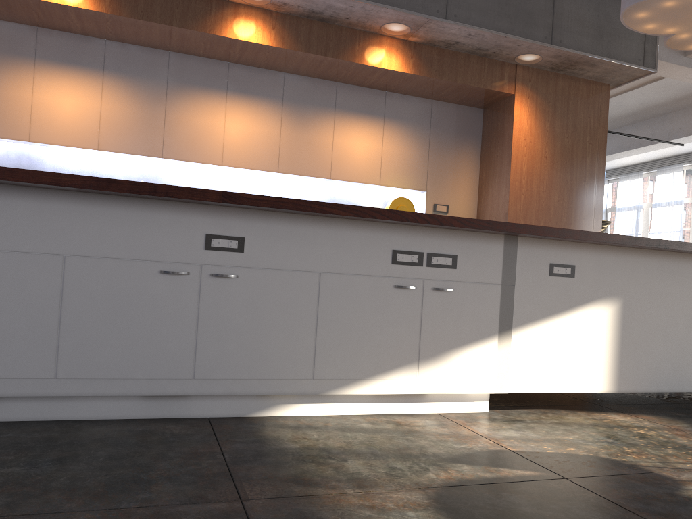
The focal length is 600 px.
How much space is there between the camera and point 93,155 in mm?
4996

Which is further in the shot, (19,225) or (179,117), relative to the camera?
(179,117)

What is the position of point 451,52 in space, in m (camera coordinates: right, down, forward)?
(0.70, -1.94, 5.28)

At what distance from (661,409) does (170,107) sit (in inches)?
168

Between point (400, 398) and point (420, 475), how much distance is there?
0.92 meters

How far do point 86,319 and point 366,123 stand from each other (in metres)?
3.75

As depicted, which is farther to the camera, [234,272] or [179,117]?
[179,117]

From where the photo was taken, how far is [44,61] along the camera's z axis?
4655 mm

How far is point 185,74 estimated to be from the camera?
5023 millimetres

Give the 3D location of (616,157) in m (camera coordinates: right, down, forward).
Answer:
(5.00, -2.34, 12.22)

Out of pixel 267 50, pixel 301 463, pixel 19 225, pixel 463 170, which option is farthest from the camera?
pixel 463 170

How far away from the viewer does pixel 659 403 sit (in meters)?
3.67

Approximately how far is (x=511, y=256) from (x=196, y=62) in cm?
342

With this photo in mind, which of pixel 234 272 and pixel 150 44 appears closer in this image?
pixel 234 272

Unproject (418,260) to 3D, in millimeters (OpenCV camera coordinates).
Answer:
(226, -58, 2864)

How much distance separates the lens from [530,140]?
556 centimetres

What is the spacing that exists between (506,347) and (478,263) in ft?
1.48

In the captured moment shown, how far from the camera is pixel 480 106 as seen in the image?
5.94 metres

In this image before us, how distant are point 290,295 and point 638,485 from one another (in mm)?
1539

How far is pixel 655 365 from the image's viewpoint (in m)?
3.39

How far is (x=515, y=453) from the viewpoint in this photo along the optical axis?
2.34 m

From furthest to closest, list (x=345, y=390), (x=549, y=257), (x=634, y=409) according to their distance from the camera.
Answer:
(x=634, y=409), (x=549, y=257), (x=345, y=390)

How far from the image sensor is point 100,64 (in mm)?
4793
